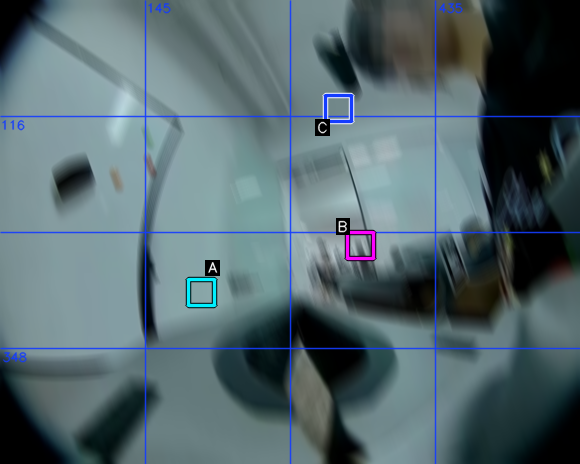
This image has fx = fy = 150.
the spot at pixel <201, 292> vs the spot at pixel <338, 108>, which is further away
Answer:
The spot at pixel <338, 108>
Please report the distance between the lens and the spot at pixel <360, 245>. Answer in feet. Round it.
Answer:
10 ft
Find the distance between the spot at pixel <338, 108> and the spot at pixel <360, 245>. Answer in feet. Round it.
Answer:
9 ft
